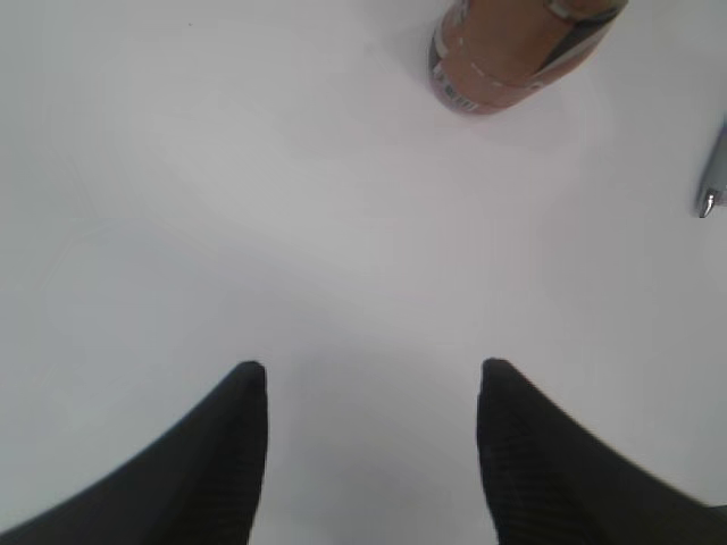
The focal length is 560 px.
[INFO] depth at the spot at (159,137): 0.270m
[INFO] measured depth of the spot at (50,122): 0.262m
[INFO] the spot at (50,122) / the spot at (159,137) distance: 0.048m
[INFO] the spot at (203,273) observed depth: 0.275m
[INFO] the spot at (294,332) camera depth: 0.283m
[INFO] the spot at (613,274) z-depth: 0.314m
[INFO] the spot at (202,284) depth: 0.275m
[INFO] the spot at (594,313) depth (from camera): 0.312m
